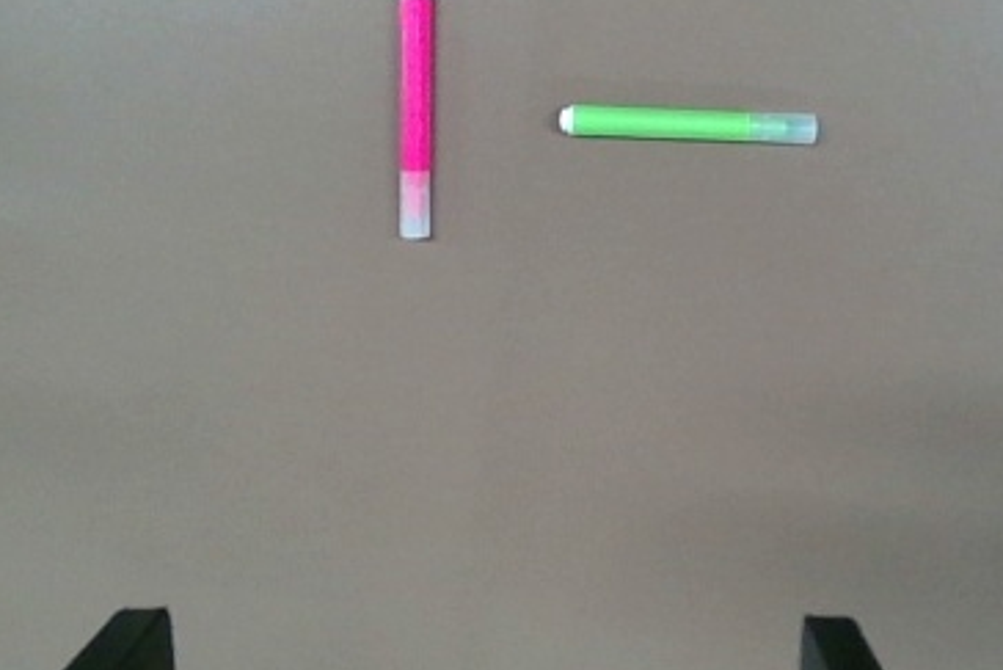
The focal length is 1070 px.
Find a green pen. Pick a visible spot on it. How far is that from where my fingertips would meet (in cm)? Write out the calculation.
Where the fingertips would meet: at (498, 643), depth ≈ 16.4 cm
Green pen: at (582, 119), depth ≈ 55.7 cm
Ahead = object depth - fingertip depth = 55.7 - 16.4 = 39.3 cm
Right of the fingertips ≈ 1.8 cm
Down from the fingertips ≈ -13.0 cm
Distance = √(ahead² + right² + down²) = √(39.3² + 1.8² + (-13.0)²) = 41.4 cm
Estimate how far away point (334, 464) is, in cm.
59.9
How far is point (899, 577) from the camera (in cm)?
60.1
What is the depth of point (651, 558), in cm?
60.3
